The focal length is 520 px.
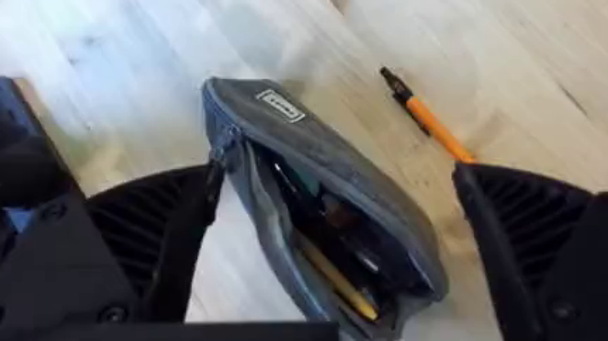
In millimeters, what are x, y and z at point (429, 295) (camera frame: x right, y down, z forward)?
(91, 90, 376)

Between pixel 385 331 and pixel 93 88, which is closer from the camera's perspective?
pixel 385 331

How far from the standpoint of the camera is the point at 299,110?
1.349 feet

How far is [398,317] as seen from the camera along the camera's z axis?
38.7 cm

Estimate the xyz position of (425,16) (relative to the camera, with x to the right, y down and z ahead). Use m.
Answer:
(0.099, -0.127, 0.410)

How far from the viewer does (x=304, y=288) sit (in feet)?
1.169

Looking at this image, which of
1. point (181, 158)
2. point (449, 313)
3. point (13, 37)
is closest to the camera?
point (449, 313)

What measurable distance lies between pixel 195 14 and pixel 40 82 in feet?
0.575

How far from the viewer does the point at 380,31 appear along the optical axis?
42.1 centimetres

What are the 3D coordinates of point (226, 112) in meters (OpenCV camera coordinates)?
(-0.055, -0.042, 0.368)

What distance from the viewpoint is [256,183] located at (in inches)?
14.37

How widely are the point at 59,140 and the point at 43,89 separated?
56 millimetres

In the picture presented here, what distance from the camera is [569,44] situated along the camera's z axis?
1.237 ft

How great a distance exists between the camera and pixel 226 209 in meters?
0.454

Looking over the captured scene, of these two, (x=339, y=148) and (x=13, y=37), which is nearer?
(x=339, y=148)

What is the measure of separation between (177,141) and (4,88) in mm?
186

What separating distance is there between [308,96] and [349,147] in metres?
0.072

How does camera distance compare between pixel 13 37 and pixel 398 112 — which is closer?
pixel 398 112

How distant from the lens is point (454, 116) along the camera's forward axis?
40.0cm

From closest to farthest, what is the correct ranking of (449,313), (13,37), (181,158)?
(449,313) → (181,158) → (13,37)

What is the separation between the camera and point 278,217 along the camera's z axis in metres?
0.360

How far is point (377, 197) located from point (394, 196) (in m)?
0.024

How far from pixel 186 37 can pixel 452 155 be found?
0.261 metres
